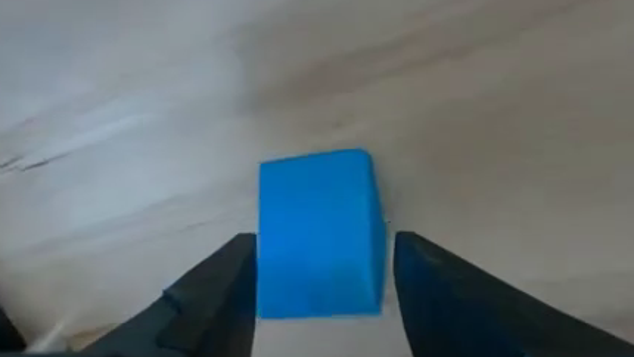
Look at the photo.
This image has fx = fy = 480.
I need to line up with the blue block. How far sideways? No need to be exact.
3 millimetres to the left
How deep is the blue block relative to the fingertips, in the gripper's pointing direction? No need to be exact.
approx. 8 millimetres
